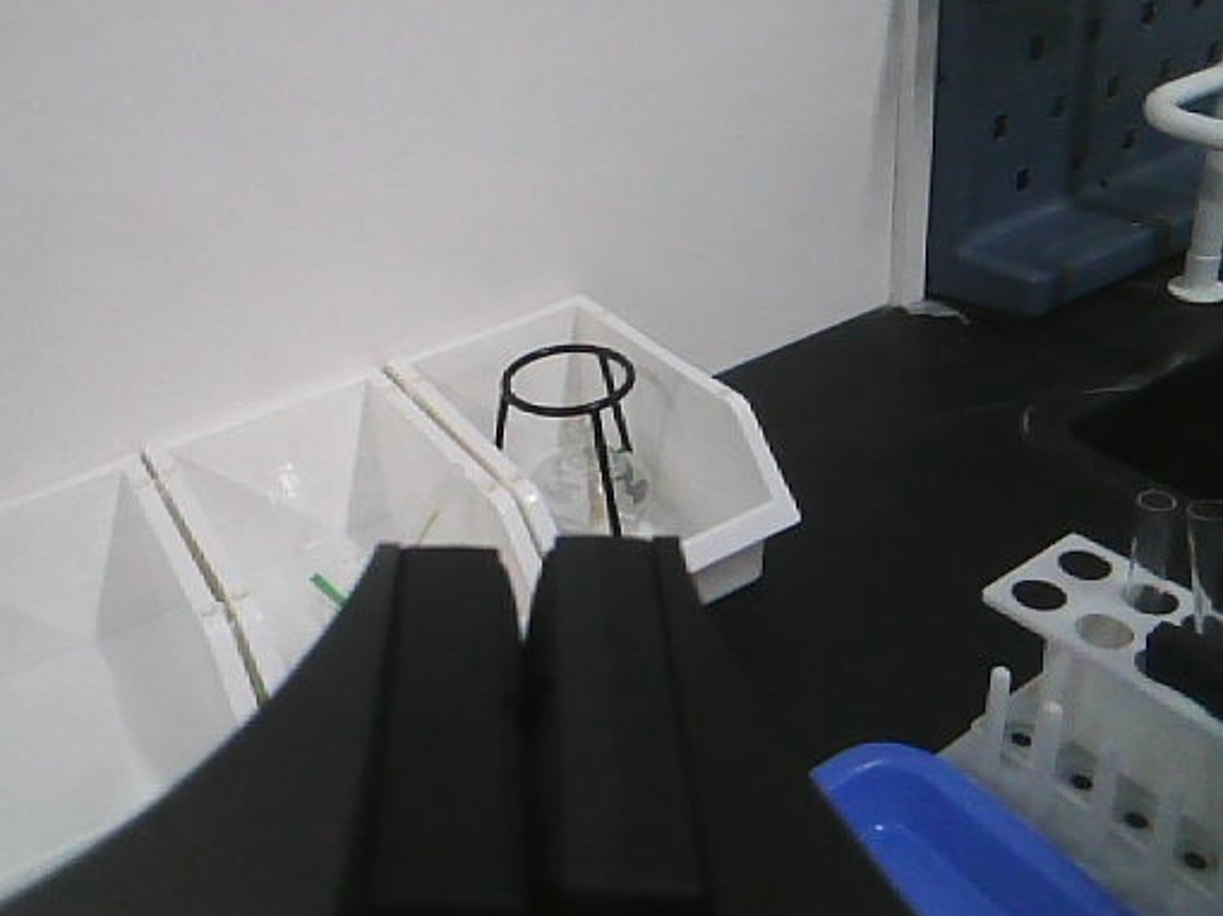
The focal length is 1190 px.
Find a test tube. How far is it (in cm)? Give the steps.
Location: (1209, 516)
Edges: (1211, 499), (1222, 635)
Size in the image = sqrt((1222 - 1211)^2 + (635 - 499)^2) = 136 px
Real size ≈ 5.7 cm
Distance = focal length * real size / size in the image = 1190 * 5.7 / 136 = 49.9 cm
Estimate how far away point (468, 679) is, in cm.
9.5
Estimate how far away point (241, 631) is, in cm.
57.5
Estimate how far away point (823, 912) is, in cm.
7.0
